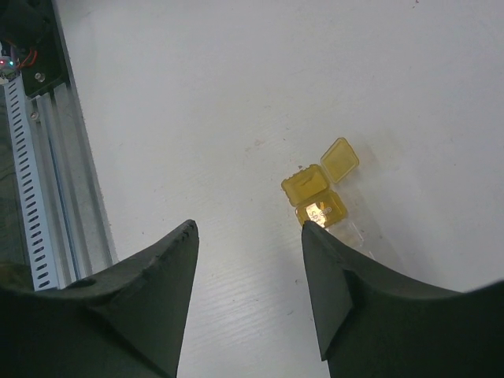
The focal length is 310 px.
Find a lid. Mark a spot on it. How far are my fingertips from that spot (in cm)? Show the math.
Where the fingertips would meet: at (250, 227), depth ~ 14.9 cm
Lid: at (340, 158), depth ~ 26.3 cm
Forward = object depth - fingertip depth = 26.3 - 14.9 = 11.4 cm
Right of the fingertips ~ 7.6 cm
Down from the fingertips ~ -4.6 cm
Straight-line distance = sqrt(forward**2 + right**2 + down**2) = sqrt(11.4**2 + 7.6**2 + (-4.6)**2) = 14.5 cm
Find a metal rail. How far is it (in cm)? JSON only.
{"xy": [47, 157], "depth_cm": 41.0}
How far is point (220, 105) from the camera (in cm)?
35.1
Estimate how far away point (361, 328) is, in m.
0.071
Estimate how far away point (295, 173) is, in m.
0.312
